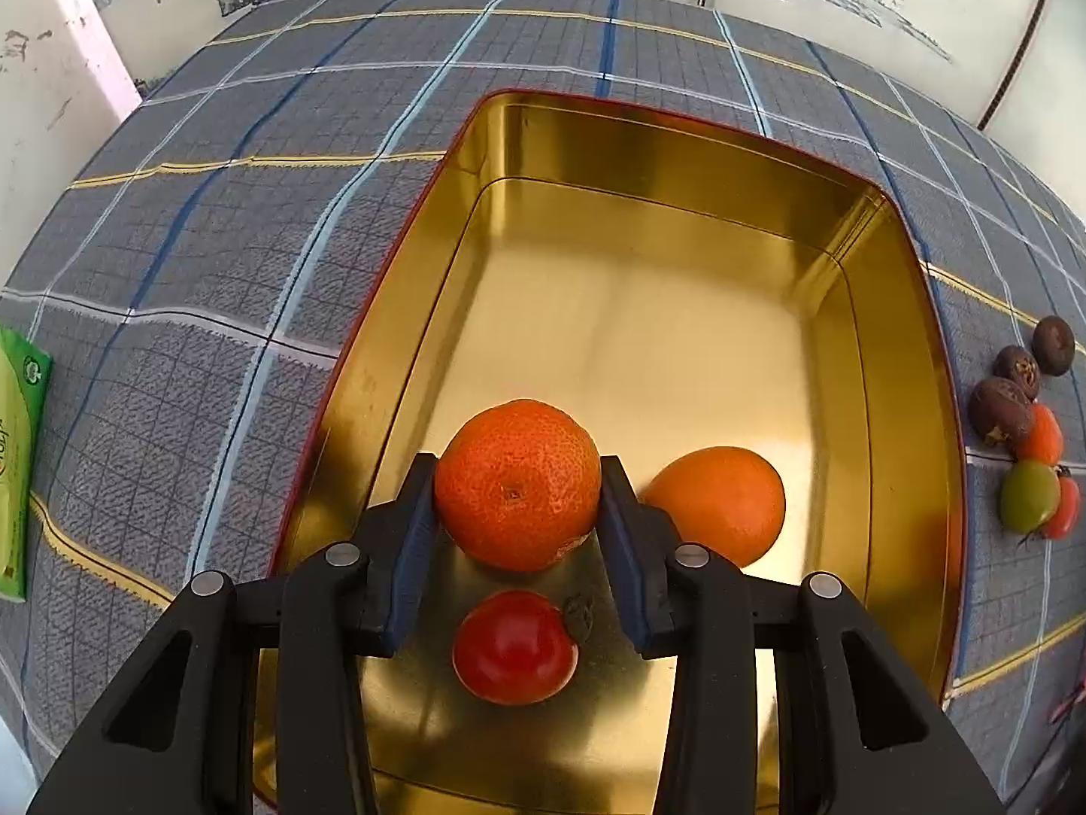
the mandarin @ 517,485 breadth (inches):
1.6
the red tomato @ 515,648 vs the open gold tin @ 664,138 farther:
open gold tin
